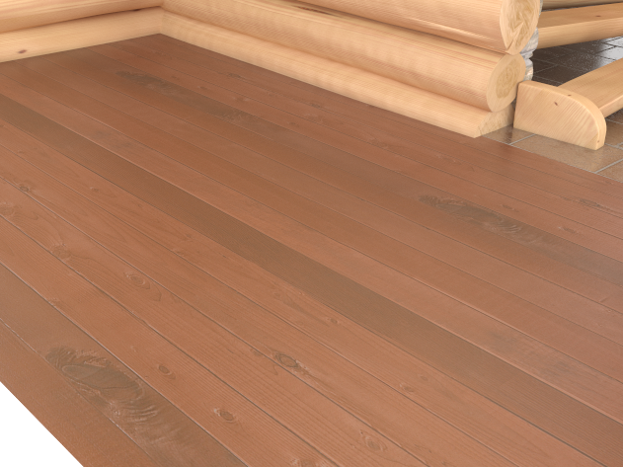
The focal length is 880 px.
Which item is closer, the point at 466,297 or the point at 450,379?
the point at 450,379

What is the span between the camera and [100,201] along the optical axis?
4.03 metres

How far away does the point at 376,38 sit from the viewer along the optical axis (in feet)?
17.4

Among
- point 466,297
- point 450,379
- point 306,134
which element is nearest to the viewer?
point 450,379

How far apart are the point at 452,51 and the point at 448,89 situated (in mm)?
214

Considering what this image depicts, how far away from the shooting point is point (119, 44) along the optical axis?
21.3 feet

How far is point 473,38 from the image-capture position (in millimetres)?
4790

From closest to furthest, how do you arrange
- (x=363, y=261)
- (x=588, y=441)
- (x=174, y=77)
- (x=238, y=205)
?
(x=588, y=441), (x=363, y=261), (x=238, y=205), (x=174, y=77)

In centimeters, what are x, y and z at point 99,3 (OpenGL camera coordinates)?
(-157, 170, -636)

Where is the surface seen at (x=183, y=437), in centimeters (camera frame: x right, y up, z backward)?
(-38, -60, -261)

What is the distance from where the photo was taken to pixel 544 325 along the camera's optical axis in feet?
10.5

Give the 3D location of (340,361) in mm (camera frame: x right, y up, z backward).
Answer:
(95, -429, -2974)

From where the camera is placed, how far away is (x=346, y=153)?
4.65 m

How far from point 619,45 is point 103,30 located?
3.99 m

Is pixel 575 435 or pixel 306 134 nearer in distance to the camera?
pixel 575 435

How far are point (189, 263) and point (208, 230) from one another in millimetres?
298

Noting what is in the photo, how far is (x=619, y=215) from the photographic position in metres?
4.06

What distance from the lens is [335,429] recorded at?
2664 mm

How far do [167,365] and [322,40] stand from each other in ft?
10.6

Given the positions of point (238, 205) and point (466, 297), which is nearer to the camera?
point (466, 297)

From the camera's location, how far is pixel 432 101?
16.8 ft

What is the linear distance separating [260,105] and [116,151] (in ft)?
3.57

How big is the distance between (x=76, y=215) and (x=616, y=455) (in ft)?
7.98
